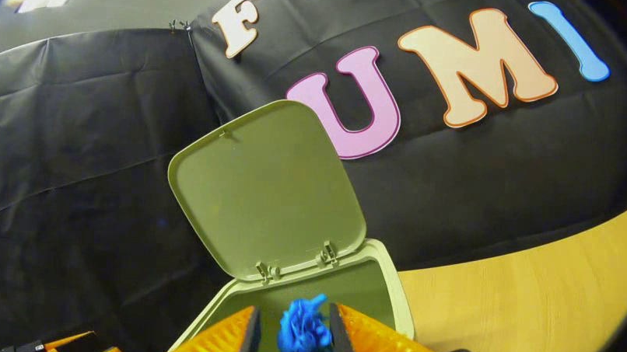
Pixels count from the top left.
Prompt: If I'm looking through this camera, how far away is pixel (487, 107)? Round it.
Response: ~48 centimeters.

Prompt: Which is further into the scene, pixel (91, 238) or pixel (438, 318)?
Response: Pixel (91, 238).

Prompt: Given pixel (141, 67) and pixel (395, 84), return the one closer to the camera.
Response: Pixel (395, 84).

Prompt: Distance from pixel (463, 61) to pixel (395, 84)? Round it.
Response: ~20 centimeters.

Prompt: How far does pixel (463, 61) lie from the point of view of this shot? Round it.
Response: ~48 centimeters.

